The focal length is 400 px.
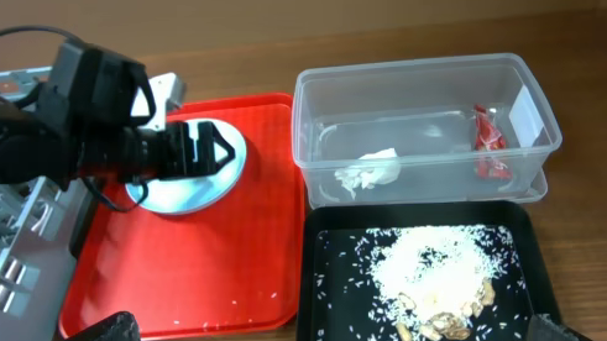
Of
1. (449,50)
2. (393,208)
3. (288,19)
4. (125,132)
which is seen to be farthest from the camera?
(288,19)

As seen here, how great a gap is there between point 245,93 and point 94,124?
366 millimetres

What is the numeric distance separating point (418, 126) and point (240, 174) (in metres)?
0.28

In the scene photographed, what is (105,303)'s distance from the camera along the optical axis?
50.1 cm

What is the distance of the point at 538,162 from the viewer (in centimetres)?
45.0

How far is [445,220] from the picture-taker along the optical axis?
48.7 centimetres

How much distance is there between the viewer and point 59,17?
31.90 inches

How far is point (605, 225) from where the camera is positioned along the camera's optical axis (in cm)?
46.0

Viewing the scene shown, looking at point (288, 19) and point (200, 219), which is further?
point (288, 19)

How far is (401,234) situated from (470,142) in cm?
18.7

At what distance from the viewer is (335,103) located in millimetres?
609

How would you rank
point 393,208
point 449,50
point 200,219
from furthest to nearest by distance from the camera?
point 449,50 > point 200,219 > point 393,208

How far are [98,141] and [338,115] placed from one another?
0.35 m

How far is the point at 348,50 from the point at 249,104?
8.90 inches

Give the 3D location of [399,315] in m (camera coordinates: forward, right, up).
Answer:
(0.429, 0.106, -0.160)

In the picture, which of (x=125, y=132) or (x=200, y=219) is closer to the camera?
(x=125, y=132)

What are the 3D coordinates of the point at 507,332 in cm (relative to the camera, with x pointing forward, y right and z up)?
(39.8, 21.3, -17.0)

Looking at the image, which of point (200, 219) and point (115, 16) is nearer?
point (200, 219)

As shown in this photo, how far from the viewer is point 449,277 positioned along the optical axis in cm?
44.7

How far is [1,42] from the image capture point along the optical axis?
0.86 meters

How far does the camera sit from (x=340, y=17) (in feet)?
2.59

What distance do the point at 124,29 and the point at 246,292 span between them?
61.5 centimetres

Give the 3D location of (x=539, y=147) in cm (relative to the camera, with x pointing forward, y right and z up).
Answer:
(43.0, 26.4, 2.6)
